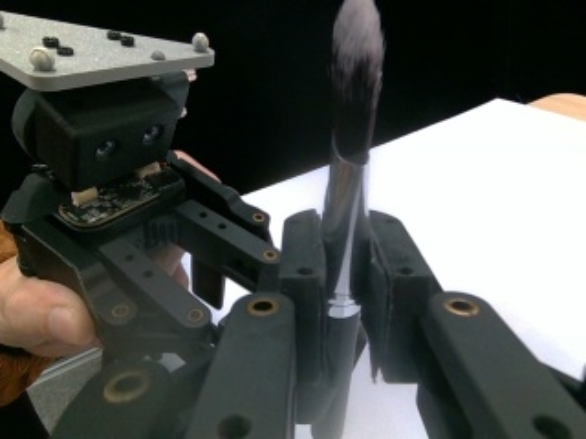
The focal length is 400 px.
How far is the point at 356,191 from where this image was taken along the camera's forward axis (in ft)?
0.27

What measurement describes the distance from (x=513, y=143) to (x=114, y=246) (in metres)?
0.41

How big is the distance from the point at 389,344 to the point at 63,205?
0.414ft

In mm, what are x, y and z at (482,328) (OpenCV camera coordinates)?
(30, 17, 62)

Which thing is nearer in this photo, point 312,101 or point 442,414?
point 442,414

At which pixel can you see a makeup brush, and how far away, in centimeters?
(356, 63), 6.9 centimeters

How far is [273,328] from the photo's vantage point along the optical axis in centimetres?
6.5

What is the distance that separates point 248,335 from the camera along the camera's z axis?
0.206 ft

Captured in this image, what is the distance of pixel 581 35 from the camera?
0.96 meters

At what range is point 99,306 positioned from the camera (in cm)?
12.1

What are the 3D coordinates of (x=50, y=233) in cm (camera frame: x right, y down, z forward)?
(-8.3, 0.5, 13.8)

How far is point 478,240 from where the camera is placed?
31.2 centimetres

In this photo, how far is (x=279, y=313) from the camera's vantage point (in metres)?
0.07

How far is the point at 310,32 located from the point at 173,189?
26.55 inches

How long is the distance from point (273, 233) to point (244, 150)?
456 mm

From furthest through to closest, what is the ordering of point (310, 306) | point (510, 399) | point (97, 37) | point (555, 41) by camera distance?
point (555, 41) → point (97, 37) → point (310, 306) → point (510, 399)

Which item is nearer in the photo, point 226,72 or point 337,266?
point 337,266

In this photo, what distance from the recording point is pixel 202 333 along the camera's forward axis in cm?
12.2
